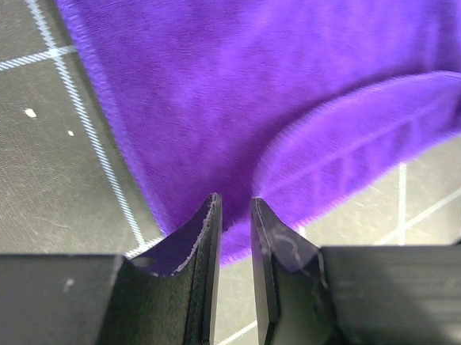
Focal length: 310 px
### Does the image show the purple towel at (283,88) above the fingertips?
yes

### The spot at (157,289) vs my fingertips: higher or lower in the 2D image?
lower

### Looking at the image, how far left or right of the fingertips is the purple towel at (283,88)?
2.8 centimeters to the right

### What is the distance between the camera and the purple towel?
18.2 centimeters

